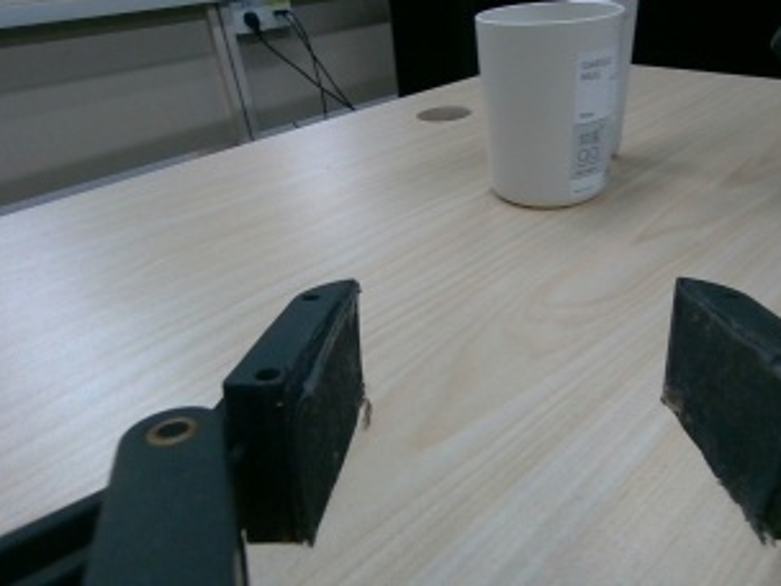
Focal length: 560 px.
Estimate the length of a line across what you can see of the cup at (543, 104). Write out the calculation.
Actual span ≈ 6.7 cm
Opposite edges: (484, 104), (615, 104)
Span in pixels = 615 - 484 = 131 px
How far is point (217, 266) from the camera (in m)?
0.277
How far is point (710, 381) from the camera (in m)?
0.090
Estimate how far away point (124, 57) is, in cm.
129.2
